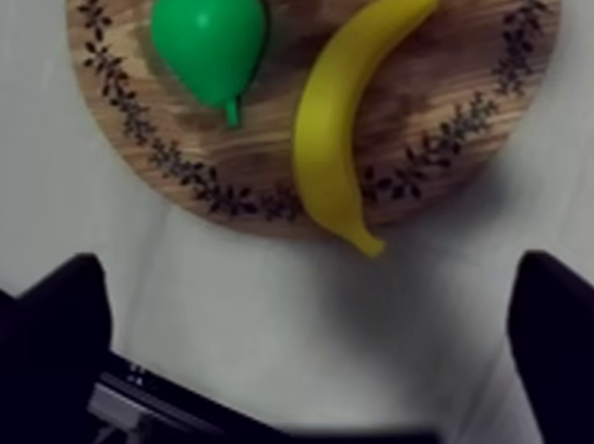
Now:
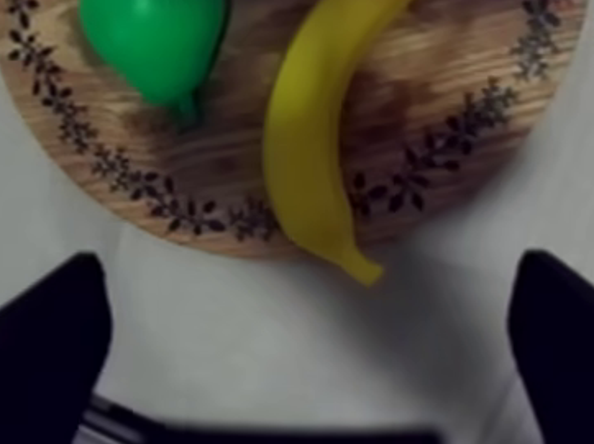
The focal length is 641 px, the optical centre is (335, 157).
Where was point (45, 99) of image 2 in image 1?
[112, 99]
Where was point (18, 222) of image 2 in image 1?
[78, 205]
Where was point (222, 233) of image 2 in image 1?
[254, 214]
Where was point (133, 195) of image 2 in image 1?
[182, 181]
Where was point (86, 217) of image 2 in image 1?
[136, 200]
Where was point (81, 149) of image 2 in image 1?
[141, 143]
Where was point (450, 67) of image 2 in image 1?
[443, 84]
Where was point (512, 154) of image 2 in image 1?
[494, 156]
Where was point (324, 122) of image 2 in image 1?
[341, 120]
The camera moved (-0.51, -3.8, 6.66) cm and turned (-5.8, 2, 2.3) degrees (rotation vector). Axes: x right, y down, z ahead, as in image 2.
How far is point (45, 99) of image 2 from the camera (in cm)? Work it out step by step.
In image 1: (112, 99)
Lens distortion: too large to triangulate
Estimated depth ≈ 30.3 cm
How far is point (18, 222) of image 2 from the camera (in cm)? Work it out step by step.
In image 1: (78, 205)
Lens distortion: too large to triangulate
Estimated depth ≈ 32.8 cm
